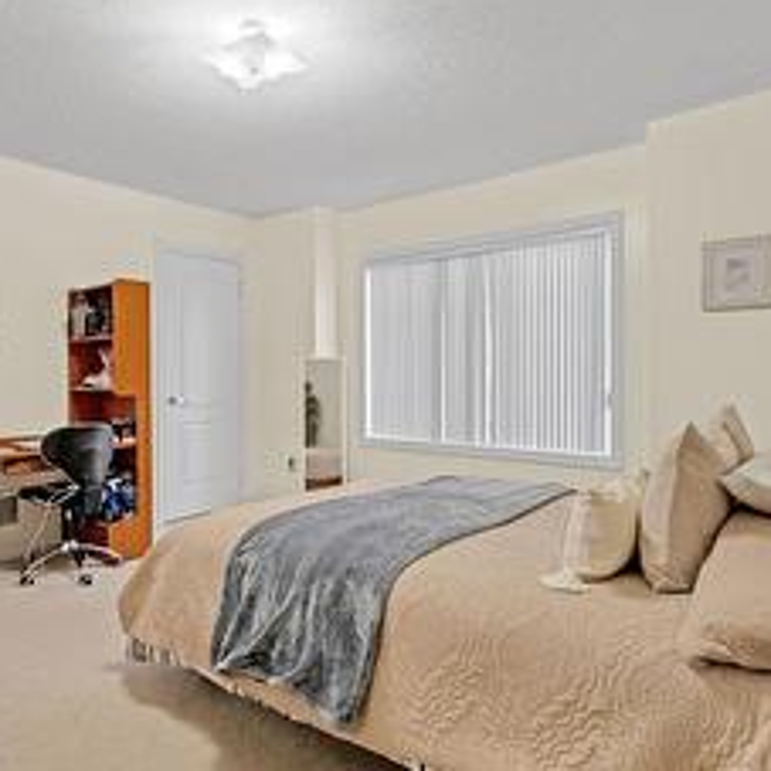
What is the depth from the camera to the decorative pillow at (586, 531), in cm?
185.3
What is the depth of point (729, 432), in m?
2.459
